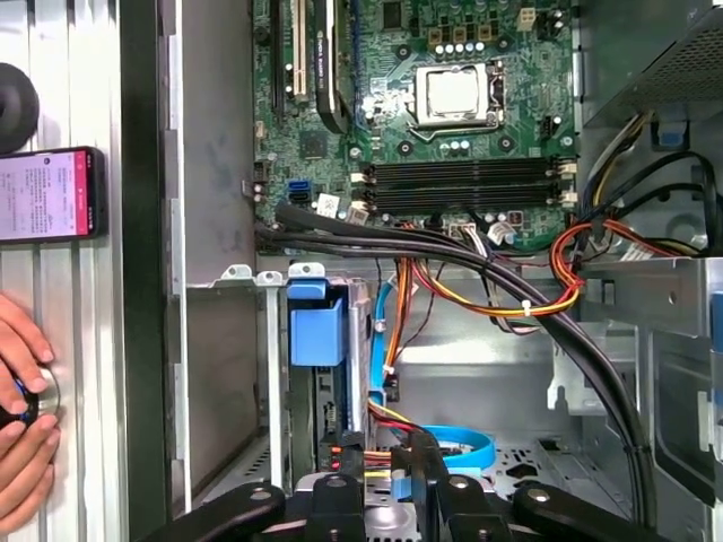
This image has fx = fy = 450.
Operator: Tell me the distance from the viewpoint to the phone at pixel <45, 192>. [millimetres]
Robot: Close to 389 mm.
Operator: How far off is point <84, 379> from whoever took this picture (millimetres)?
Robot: That's 399 mm.
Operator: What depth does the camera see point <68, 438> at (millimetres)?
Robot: It's about 400 mm away.
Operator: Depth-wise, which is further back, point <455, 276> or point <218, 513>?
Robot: Point <455, 276> lies farther out.
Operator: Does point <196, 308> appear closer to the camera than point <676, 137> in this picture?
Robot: yep
